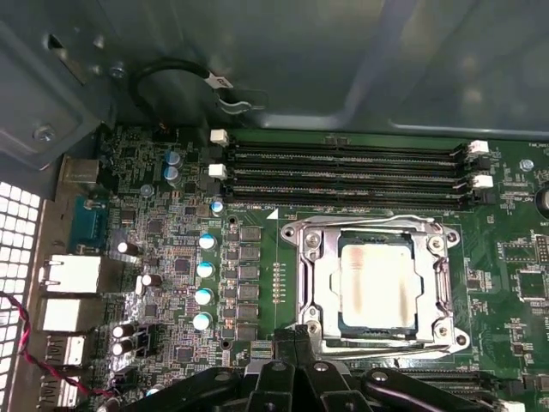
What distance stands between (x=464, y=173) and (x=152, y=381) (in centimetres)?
20.5

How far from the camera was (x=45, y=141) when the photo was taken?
132 mm

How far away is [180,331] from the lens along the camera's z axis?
0.18 meters

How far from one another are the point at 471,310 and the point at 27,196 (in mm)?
228

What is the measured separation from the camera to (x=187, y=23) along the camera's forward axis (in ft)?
0.43

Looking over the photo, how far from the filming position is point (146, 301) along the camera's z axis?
0.18 m

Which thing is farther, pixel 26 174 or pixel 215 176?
pixel 215 176

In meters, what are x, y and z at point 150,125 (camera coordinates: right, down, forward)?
(-0.073, -0.050, 0.202)

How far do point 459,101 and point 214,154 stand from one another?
131 millimetres

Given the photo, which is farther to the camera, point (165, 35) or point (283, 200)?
point (283, 200)

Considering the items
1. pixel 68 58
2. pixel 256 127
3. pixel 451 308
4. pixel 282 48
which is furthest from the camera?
pixel 256 127

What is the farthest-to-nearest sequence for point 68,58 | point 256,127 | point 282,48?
point 256,127
point 282,48
point 68,58

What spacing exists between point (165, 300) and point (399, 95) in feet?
0.53

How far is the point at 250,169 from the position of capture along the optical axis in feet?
0.65

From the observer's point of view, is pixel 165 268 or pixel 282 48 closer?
pixel 282 48

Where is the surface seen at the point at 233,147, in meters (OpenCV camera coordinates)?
(-0.022, -0.035, 0.194)

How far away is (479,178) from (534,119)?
0.05 meters

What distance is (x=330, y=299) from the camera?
0.18 m

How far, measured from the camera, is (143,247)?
187mm

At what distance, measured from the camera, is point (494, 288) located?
190mm

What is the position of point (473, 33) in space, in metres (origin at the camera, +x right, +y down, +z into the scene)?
(0.077, -0.068, 0.129)

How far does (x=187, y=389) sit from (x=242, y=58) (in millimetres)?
131

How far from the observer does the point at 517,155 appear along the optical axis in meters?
0.21
